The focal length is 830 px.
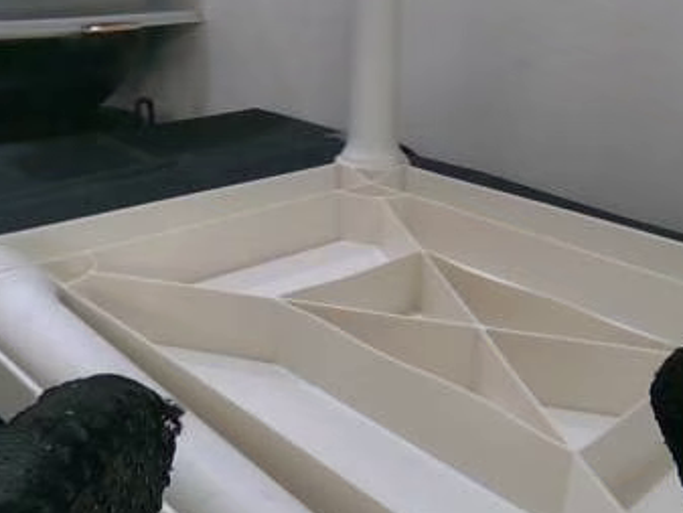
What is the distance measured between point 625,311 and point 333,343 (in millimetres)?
164

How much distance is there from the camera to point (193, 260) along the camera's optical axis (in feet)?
1.560

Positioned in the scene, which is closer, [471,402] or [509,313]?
[471,402]

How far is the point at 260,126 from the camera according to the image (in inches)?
33.59

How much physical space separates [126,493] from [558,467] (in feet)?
0.694

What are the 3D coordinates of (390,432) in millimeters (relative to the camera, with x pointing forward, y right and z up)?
(315, 19, -68)

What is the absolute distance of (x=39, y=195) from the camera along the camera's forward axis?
0.624m

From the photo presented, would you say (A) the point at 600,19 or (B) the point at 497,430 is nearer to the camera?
(B) the point at 497,430

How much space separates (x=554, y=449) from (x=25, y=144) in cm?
63.7

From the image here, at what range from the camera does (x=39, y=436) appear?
0.076 m

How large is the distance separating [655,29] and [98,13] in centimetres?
58.3

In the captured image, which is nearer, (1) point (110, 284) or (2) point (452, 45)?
(1) point (110, 284)

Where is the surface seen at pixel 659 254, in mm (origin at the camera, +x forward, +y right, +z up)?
(444, 173, 1)

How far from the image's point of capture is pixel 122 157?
73.2 cm

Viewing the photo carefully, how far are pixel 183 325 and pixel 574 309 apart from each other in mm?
188

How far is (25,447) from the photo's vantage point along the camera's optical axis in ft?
0.244

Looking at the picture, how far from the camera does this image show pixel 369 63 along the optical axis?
583 mm

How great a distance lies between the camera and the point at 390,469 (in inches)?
11.55

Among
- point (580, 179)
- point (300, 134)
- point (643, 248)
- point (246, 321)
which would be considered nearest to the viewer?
point (246, 321)

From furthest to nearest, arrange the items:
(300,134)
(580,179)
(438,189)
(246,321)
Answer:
(300,134)
(580,179)
(438,189)
(246,321)

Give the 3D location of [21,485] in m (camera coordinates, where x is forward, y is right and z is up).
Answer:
(0.069, -0.027, -0.019)

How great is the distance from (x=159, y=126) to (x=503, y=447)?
637 millimetres

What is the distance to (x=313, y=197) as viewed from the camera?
1.712 ft
